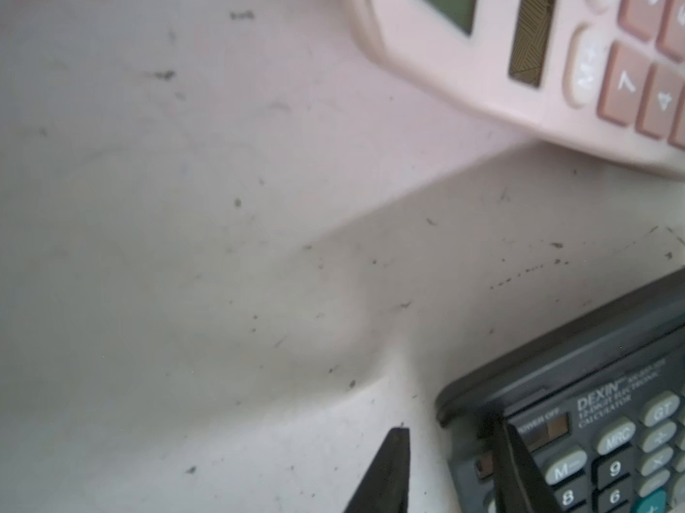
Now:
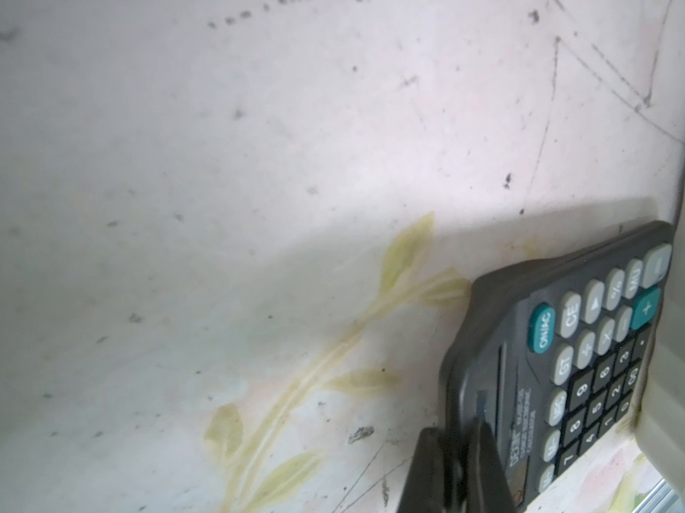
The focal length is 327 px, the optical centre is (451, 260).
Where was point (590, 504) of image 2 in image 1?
out of view
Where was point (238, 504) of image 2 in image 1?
out of view
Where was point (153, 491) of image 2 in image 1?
out of view
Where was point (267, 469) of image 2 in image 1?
out of view
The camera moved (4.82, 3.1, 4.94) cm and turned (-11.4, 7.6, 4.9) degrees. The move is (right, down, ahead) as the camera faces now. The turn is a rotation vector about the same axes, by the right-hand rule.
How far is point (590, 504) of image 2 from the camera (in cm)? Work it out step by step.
Same point in image 1: out of view, so can't triangulate
Depth ≈ 26.4 cm
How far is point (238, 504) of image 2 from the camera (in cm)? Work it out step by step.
Same point in image 1: out of view, so can't triangulate
Depth ≈ 11.0 cm
